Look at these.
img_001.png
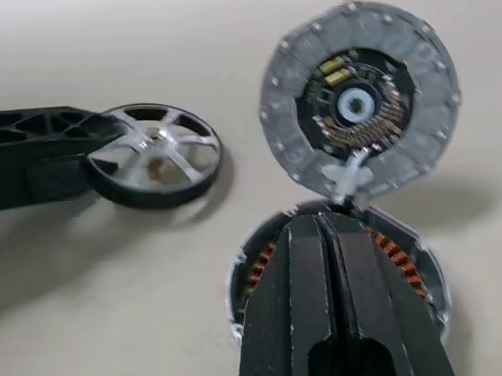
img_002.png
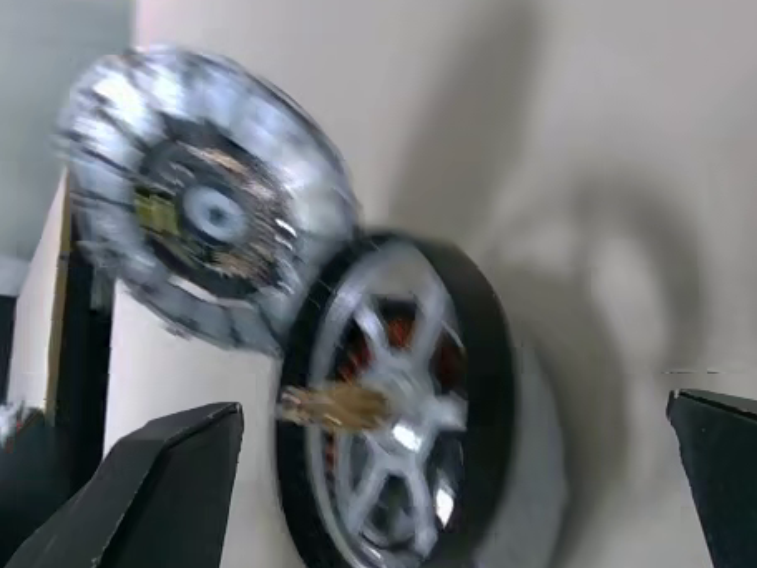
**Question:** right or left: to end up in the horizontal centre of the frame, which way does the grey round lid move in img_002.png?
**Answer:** right

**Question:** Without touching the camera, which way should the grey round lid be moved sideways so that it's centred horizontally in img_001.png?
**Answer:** left

